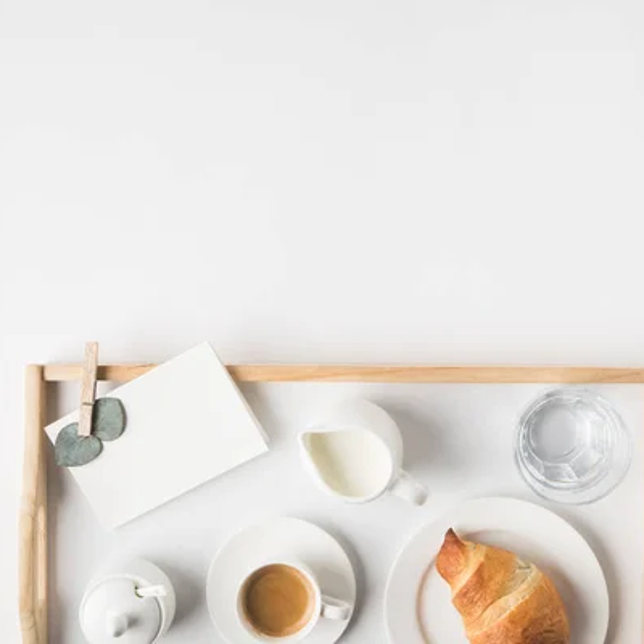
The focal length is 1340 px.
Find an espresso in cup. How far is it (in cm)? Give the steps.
Location: (285, 602)
Edge pixels: (237, 599), (350, 607)
Span in the image = √((350 - 237)² + (607 - 599)²) = 113 px
True span ≈ 8.5 cm
Depth = focal length · true span / span in the image = 1340 · 8.5 / 113 = 100.8 cm
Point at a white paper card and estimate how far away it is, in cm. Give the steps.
Location: (169, 437)
Edge pixels: (89, 499), (235, 385)
Span in the image = √((235 - 89)² + (499 - 385)²) = 185 px
True span ≈ 14.2 cm
Depth = focal length · true span / span in the image = 1340 · 14.2 / 185 = 102.9 cm
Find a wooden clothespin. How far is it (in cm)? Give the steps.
Location: (87, 390)
Edge pixels: (84, 435), (92, 342)
Span in the image = √((92 - 84)² + (435 - 342)²) = 93 px
True span ≈ 7.1 cm
Depth = focal length · true span / span in the image = 1340 · 7.1 / 93 = 102.3 cm
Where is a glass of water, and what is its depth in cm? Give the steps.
Location: (572, 446)
Edge pixels: (533, 401), (612, 490)
Span in the image = √((612 - 533)² + (490 - 401)²) = 119 px
True span ≈ 9.1 cm
Depth = focal length · true span / span in the image = 1340 · 9.1 / 119 = 102.5 cm
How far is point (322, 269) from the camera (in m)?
1.051
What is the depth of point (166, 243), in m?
1.056
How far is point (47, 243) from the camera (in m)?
1.061
